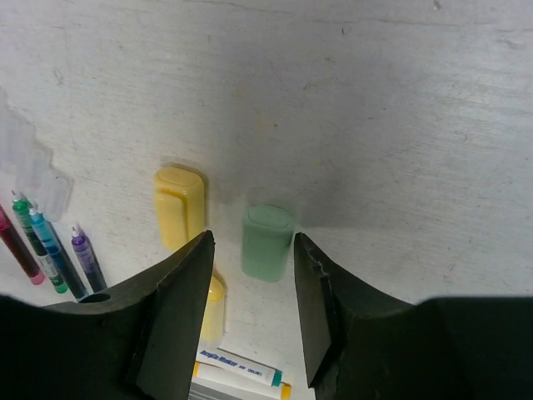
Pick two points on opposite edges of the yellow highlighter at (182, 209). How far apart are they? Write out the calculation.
Actual size ≈ 2.3 cm
Edge pixels: (155, 209), (204, 209)
Size in pixels = 204 - 155 = 49 px
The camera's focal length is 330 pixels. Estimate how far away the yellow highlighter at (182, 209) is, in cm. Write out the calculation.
Distance from the camera = focal length × actual size / size in pixels = 330 × 2.3 / 49 = 15.5 cm
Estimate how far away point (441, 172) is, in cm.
11.9
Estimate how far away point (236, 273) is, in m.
0.200
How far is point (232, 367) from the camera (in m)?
0.281
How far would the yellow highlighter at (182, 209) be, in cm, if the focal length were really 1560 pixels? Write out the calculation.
Distance from the camera = focal length × actual size / size in pixels = 1560 × 2.3 / 49 = 73.2 cm
